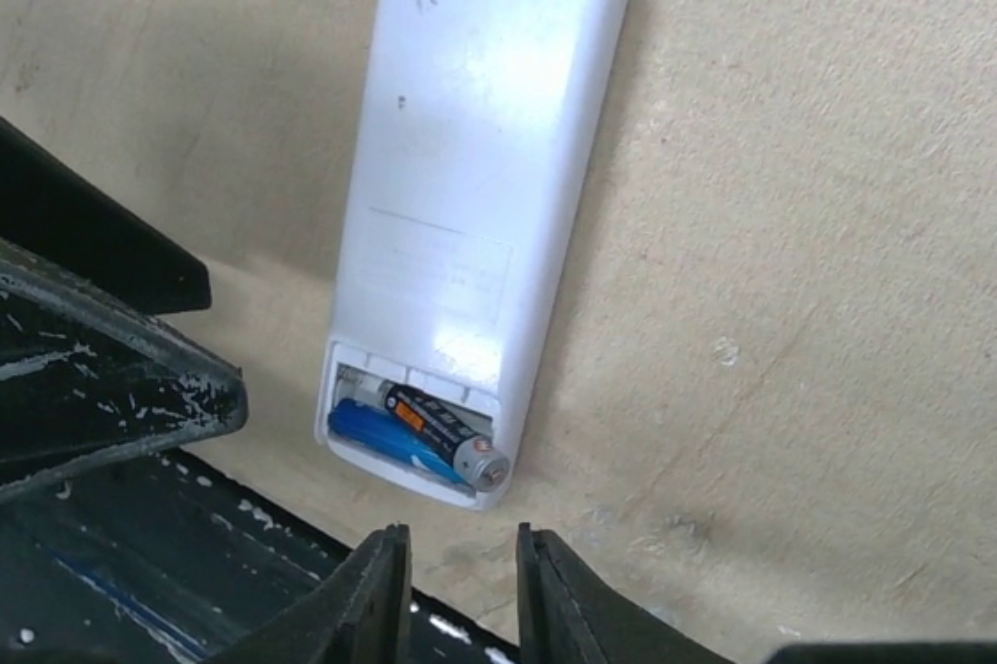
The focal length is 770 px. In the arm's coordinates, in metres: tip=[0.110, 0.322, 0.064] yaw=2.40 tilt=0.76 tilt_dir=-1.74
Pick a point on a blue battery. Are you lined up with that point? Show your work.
Blue battery: at (379, 432)
Going straight down, the gripper lands at: (562, 471)
Gap right in the image ~ -0.044 m
Gap up in the image ~ 0.008 m
Image right, in the arm's axes = (cos(yaw), sin(yaw)) = (cos(2.40), sin(2.40)) = (-0.737, 0.675)
Image up, in the arm's axes = (-sin(yaw), cos(yaw)) = (-0.675, -0.737)
Move = gap right * image right + gap up * image up = -0.044 * (-0.737, 0.675) + 0.008 * (-0.675, -0.737) = (0.027, -0.036) m
Goal = tip + move = (0.110, 0.322) + (0.027, -0.036) = (0.137, 0.286) m
Distance to move = sqrt(0.027**2 + (-0.036)**2) = 0.045 m
Lined up (within 0.02 m)? 0.045 >= 0.02, so no
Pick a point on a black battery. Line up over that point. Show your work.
Black battery: at (436, 432)
Going straight down, the gripper lands at: (562, 471)
Gap right in the image ~ -0.024 m
Gap up in the image ~ 0.012 m
Image right, in the arm's axes = (cos(yaw), sin(yaw)) = (cos(2.40), sin(2.40)) = (-0.737, 0.675)
Image up, in the arm's axes = (-sin(yaw), cos(yaw)) = (-0.675, -0.737)
Move = gap right * image right + gap up * image up = -0.024 * (-0.737, 0.675) + 0.012 * (-0.675, -0.737) = (0.010, -0.025) m
Goal = tip + move = (0.110, 0.322) + (0.010, -0.025) = (0.120, 0.297) m
Distance to move = sqrt(0.010**2 + (-0.025)**2) = 0.027 m
Lined up before moving (within 0.02 m)? 0.027 >= 0.02, so no
